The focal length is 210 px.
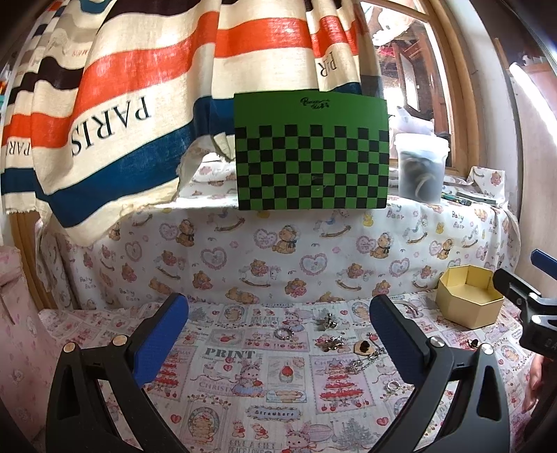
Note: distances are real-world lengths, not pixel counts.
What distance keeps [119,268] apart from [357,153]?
1.230 feet

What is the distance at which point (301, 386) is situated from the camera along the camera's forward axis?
15.8 cm

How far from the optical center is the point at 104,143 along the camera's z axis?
17.6 cm

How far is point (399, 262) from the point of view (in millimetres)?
270

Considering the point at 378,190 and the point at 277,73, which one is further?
the point at 277,73

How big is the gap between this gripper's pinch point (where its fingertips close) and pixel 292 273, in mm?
150

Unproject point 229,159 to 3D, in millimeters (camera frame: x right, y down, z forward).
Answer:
(-58, -89, 246)

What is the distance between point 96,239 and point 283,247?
283 millimetres

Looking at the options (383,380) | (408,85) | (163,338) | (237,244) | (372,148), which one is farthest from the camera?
(408,85)

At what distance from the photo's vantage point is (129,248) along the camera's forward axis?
26.5cm

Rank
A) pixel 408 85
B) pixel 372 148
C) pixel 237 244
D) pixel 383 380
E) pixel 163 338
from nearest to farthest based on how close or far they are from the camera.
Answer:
pixel 163 338, pixel 383 380, pixel 372 148, pixel 237 244, pixel 408 85

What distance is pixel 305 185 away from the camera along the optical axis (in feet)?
0.725

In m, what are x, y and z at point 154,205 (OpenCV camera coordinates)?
(-0.175, -0.038, 0.268)

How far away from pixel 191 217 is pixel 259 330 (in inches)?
6.37

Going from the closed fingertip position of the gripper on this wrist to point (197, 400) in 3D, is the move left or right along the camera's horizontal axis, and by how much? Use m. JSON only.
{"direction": "left", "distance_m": 0.071}

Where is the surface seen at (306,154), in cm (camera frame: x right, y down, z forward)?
(3.0, -8.0, 20.9)

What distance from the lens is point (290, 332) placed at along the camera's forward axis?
0.763 ft

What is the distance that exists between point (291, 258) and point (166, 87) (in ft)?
0.955

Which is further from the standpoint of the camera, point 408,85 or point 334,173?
point 408,85

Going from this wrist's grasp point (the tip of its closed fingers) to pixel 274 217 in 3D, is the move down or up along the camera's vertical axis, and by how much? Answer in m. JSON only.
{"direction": "up", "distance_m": 0.053}

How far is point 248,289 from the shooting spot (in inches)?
11.18

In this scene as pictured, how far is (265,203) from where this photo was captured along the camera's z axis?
0.228 m

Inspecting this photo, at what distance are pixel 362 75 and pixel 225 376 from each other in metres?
0.404

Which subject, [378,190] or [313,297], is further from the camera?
[313,297]

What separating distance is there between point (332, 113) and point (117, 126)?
0.252m

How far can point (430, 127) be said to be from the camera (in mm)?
374

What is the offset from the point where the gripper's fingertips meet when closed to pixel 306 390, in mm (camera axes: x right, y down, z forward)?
(26, 107, 22)
